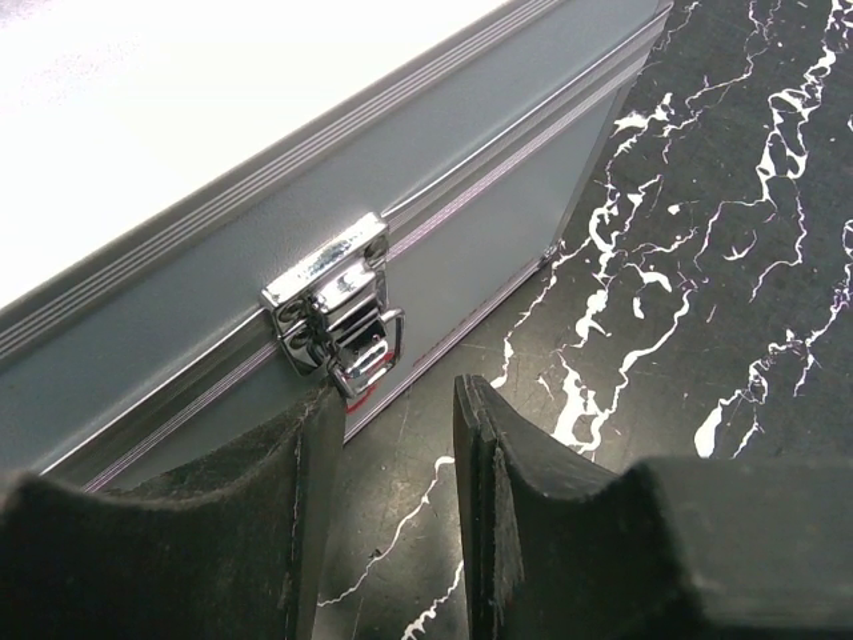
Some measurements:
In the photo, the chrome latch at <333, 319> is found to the left of the gripper.
